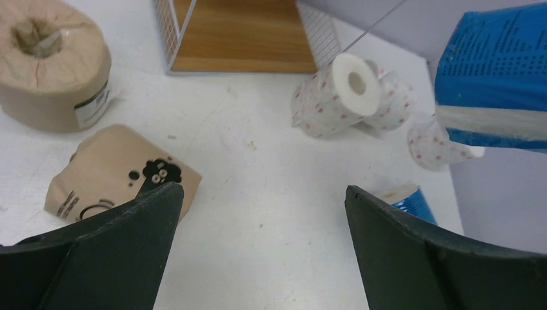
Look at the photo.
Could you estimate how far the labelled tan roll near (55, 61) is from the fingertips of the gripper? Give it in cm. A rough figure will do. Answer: about 23 centimetres
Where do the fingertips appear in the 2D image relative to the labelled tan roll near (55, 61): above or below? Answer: below
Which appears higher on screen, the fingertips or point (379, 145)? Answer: point (379, 145)
